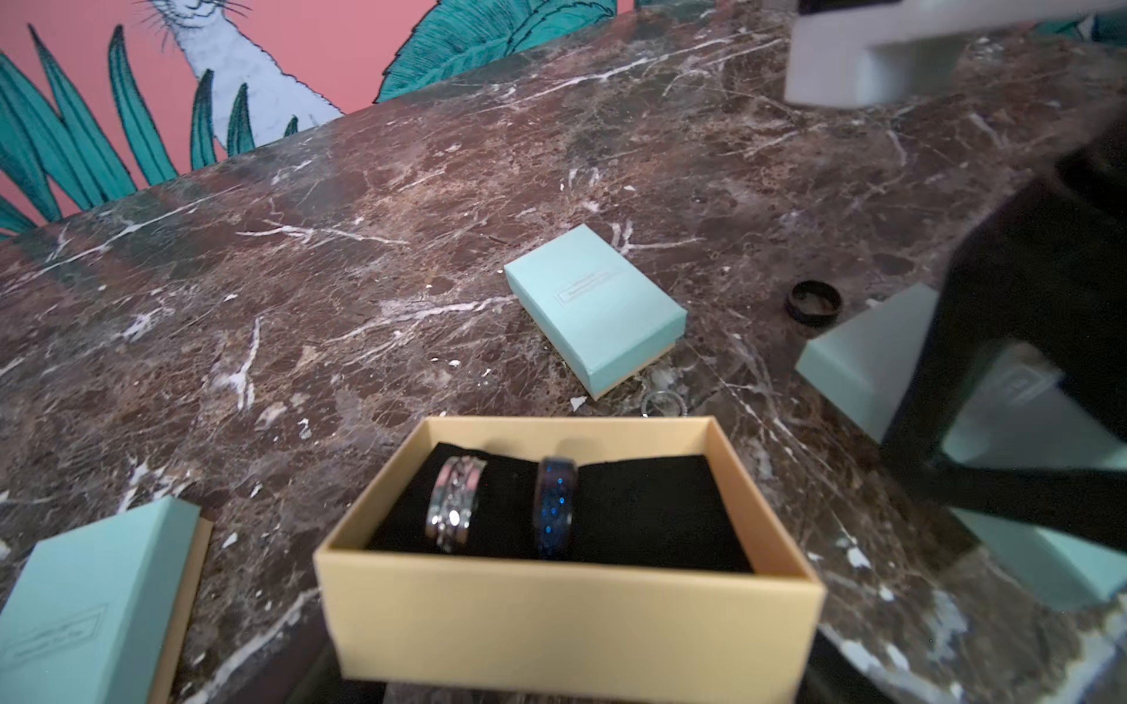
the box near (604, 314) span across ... 5.3 cm
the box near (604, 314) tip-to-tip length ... 8.0 cm
